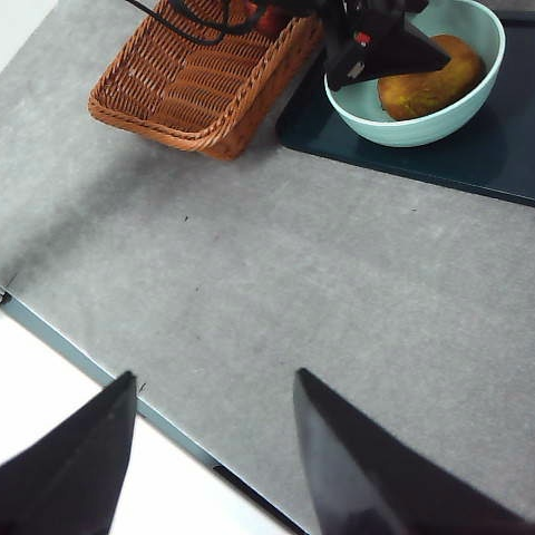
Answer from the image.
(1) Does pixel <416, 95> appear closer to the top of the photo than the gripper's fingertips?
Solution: yes
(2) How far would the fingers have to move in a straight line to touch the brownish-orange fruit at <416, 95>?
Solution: roughly 31.6 cm
